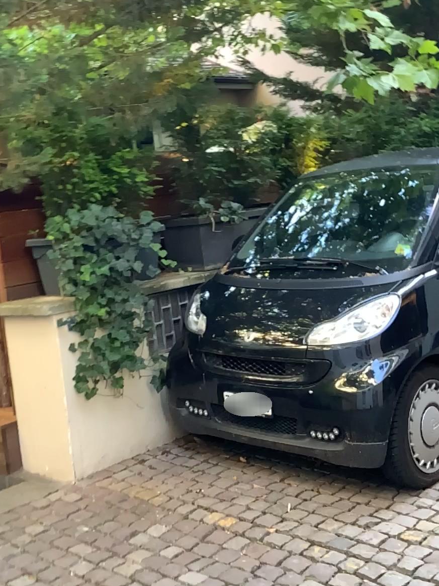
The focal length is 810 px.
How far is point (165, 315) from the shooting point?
479cm

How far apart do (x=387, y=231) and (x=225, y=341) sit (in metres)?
1.05

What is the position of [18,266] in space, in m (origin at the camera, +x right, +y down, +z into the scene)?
(-1.17, -0.15, 4.64)

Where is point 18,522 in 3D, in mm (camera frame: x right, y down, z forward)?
(-926, 1052, 3754)

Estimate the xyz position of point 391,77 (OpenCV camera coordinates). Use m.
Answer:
(0.97, -1.22, 4.54)

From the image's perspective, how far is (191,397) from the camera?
4386 millimetres

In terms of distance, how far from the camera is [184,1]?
14.0 feet

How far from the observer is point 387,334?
147 inches

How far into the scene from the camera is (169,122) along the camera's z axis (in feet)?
15.5

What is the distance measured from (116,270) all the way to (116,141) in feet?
2.60

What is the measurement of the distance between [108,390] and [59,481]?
525 millimetres

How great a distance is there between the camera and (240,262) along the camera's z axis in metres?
4.65

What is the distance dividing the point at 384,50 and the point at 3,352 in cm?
279

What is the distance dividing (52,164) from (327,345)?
1.81 m

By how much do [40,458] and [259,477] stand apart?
1203 millimetres

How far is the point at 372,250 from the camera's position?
420 cm

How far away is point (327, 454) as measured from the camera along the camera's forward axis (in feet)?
12.3

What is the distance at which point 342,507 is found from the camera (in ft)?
11.9
